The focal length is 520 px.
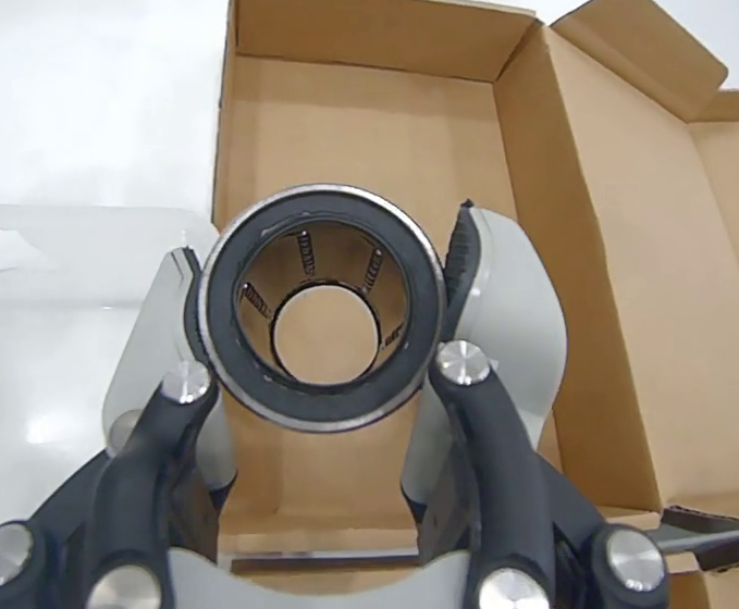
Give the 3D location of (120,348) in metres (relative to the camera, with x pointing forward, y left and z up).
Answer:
(0.283, 0.138, -0.024)

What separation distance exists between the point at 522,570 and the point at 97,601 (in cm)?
4.9

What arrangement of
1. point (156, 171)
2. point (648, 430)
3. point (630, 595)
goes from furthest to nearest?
point (156, 171)
point (648, 430)
point (630, 595)

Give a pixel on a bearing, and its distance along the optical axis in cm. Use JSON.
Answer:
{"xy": [324, 411], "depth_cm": 10.8}

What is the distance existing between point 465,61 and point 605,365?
9.43 inches

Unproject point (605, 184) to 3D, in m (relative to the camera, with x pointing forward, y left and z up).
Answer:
(0.318, -0.145, 0.074)

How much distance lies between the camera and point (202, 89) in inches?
13.62

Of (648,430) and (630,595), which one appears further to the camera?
(648,430)

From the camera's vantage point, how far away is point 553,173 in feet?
1.096

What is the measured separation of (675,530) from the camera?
9.99 inches

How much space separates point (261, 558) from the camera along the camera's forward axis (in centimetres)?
21.1

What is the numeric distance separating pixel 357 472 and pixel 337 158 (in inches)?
7.81

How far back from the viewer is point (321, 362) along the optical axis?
302mm

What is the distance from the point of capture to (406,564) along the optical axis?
222 mm

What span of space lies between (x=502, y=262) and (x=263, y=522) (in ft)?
0.646

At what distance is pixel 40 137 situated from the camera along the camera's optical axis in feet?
1.016

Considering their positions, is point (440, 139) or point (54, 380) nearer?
point (54, 380)

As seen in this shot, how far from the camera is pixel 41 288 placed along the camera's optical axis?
26.1 cm
